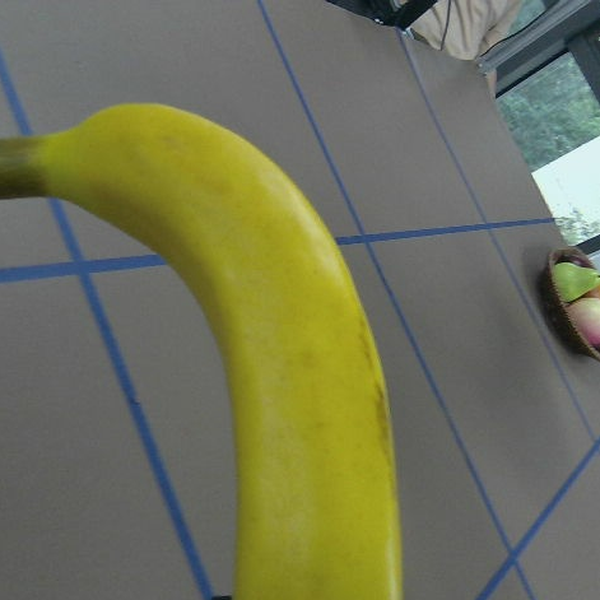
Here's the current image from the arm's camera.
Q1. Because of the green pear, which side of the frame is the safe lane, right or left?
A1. left

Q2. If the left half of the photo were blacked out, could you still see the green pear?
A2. yes

